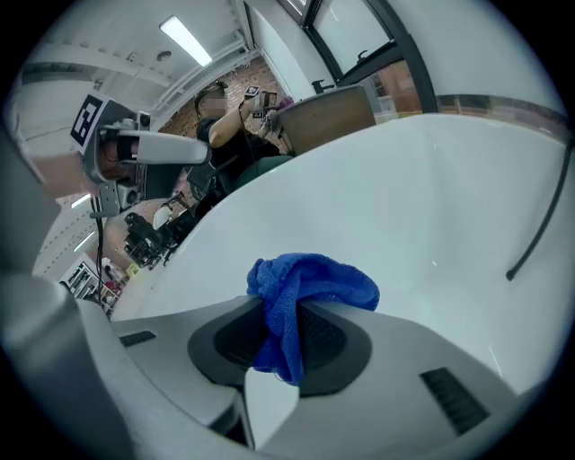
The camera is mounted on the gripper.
[INFO] farther of point <375, 139> and the cloth at <301, 292>: Point <375, 139>
[INFO] lens-to-point <203, 162> distance: 0.140m
